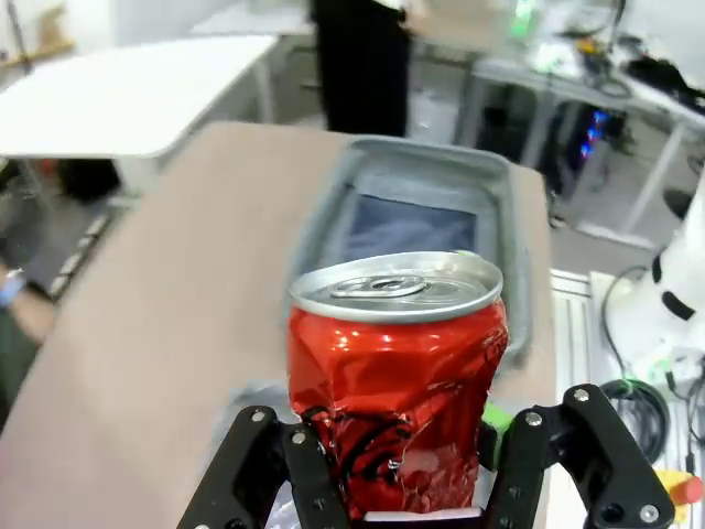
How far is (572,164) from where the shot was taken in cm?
168.3

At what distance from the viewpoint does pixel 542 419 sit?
0.098 m

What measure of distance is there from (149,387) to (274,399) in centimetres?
18.3

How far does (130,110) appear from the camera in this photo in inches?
29.87

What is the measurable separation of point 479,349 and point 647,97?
5.184ft

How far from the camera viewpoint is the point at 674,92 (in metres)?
1.039

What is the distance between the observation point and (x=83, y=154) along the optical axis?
0.670m

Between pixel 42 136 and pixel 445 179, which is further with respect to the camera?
pixel 42 136

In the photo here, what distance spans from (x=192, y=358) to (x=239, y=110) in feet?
7.353

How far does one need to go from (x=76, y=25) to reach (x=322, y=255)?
1.641m

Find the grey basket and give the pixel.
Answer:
[502,200]

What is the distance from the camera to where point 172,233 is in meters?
0.506

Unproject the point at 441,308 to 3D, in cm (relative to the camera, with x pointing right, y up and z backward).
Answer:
(2.4, -1.0, -10.6)

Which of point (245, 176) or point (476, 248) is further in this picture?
point (245, 176)

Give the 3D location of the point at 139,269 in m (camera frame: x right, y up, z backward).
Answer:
(-0.277, 0.002, -0.468)

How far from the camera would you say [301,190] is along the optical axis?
556mm

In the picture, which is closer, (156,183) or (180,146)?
(156,183)

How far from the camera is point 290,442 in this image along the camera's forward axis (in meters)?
0.103
